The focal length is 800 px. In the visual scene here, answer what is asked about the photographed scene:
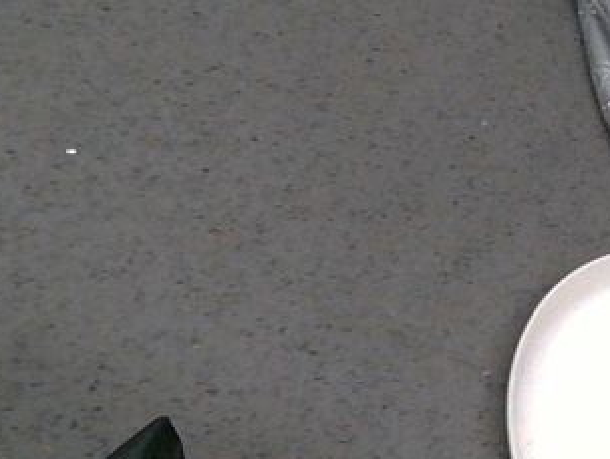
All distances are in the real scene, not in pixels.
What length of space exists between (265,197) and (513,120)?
5.71 inches

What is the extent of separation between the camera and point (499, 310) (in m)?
0.347

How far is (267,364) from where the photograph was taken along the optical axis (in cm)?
31.7

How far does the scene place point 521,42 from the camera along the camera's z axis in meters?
0.452

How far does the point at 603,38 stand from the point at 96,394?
327mm

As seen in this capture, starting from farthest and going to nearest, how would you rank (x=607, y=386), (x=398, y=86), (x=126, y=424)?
1. (x=398, y=86)
2. (x=607, y=386)
3. (x=126, y=424)

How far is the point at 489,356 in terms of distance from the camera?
33.2 centimetres

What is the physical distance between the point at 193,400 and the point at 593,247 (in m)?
0.204

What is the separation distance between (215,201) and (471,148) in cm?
13.3

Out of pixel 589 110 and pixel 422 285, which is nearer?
pixel 422 285

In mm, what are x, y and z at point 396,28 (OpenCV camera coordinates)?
(51, -109, 441)

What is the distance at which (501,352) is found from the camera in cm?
33.5

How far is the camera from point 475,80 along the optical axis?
429 millimetres

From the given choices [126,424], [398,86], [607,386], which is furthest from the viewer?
[398,86]

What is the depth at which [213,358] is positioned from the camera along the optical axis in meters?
0.316

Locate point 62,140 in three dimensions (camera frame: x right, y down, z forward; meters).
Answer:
(-0.103, -0.038, 0.367)

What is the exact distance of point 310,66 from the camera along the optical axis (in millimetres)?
415

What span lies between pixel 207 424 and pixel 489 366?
4.69 inches

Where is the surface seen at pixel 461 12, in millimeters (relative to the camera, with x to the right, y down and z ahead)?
(91, -124, 458)

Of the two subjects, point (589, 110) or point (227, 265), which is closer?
point (227, 265)

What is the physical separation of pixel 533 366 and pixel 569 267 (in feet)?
0.208

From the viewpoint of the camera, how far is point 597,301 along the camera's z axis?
35.3 centimetres

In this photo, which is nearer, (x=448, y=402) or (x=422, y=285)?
(x=448, y=402)
